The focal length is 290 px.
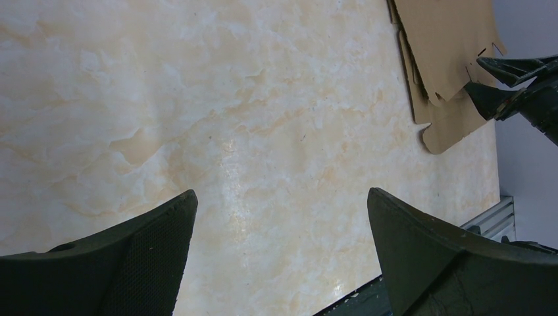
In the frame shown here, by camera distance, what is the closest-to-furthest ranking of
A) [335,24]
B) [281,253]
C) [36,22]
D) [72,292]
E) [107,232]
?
1. [72,292]
2. [107,232]
3. [36,22]
4. [281,253]
5. [335,24]

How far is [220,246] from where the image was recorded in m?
0.30

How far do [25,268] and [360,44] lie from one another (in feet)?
1.45

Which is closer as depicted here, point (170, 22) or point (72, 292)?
point (72, 292)

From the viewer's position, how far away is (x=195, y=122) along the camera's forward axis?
0.930 ft

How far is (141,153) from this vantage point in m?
0.26

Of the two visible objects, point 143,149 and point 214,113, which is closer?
point 143,149

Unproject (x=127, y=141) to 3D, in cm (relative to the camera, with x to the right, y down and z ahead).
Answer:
(-13.8, -1.4, 25.0)

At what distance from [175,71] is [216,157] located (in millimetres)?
92

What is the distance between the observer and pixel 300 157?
356mm

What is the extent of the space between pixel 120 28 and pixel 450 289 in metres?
0.29

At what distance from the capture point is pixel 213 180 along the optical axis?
0.964 ft

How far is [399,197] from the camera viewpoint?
1.542 ft

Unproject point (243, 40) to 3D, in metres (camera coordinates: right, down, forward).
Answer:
(-0.044, -0.130, 0.313)

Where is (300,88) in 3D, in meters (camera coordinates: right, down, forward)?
(0.021, -0.087, 0.356)

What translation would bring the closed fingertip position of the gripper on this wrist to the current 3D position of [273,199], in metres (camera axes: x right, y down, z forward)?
(-0.012, 0.030, 0.184)

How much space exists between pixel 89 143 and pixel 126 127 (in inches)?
1.23

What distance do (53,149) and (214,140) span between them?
13.3 centimetres

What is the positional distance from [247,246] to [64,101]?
0.711 ft

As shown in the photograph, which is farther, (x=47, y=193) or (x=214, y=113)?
(x=214, y=113)

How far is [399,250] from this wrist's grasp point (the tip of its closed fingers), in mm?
63

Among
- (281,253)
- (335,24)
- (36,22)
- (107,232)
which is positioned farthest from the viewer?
(335,24)

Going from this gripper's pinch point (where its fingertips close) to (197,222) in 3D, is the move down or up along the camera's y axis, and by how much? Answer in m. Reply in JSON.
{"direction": "down", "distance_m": 0.045}

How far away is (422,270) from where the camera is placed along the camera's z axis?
3.58 inches

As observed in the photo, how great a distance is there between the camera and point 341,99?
0.40 meters

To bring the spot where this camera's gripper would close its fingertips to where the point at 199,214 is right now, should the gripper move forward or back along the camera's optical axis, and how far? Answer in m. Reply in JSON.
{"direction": "forward", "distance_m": 0.136}

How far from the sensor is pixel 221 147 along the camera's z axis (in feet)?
0.98
